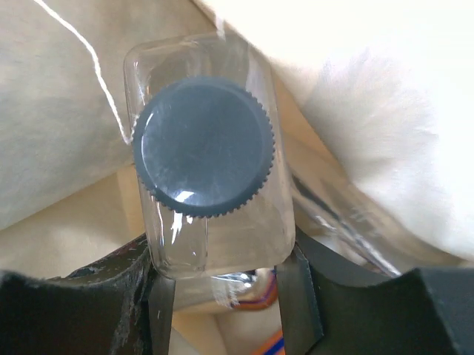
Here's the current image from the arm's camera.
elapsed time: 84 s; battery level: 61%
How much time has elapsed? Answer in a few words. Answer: 84 seconds
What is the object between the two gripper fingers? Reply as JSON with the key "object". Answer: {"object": "clear container with a round ribbed lid"}
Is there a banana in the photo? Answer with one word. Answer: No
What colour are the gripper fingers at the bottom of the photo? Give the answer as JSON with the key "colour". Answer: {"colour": "black"}
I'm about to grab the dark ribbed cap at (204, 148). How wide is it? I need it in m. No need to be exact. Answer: Measured across, the dark ribbed cap at (204, 148) comes to 0.03 m.
